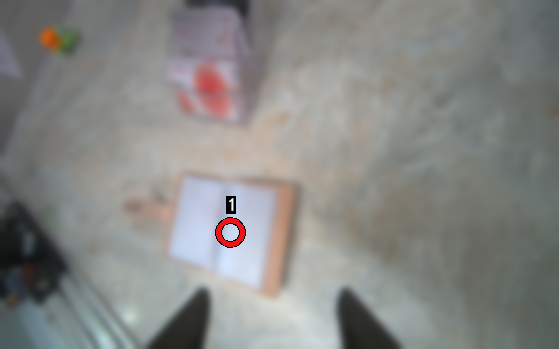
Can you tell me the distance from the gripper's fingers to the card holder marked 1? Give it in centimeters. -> 13.3 centimeters
